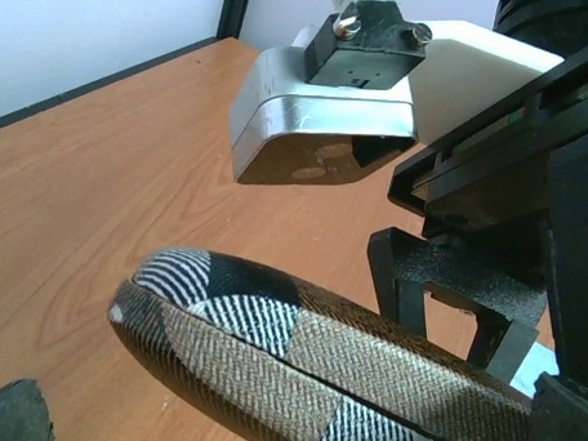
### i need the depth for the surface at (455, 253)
0.178 m.

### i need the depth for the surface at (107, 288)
0.364 m.

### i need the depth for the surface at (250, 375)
0.088 m.

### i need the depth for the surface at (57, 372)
0.305 m.

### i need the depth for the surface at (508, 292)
0.180 m.

